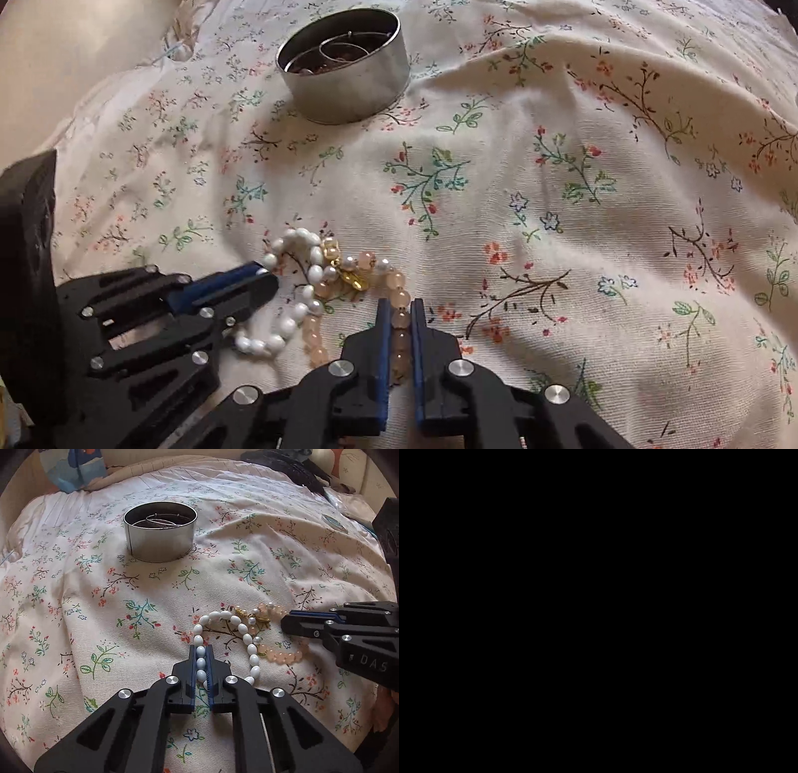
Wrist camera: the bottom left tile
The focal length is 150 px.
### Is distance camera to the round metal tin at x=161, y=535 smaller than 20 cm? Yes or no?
Yes

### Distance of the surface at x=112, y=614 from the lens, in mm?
133 mm

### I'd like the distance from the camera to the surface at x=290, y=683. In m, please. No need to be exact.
0.09 m

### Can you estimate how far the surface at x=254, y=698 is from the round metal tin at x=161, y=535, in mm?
171 mm

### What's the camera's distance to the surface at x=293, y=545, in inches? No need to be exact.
7 in

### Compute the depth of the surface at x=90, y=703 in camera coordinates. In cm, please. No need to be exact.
7 cm

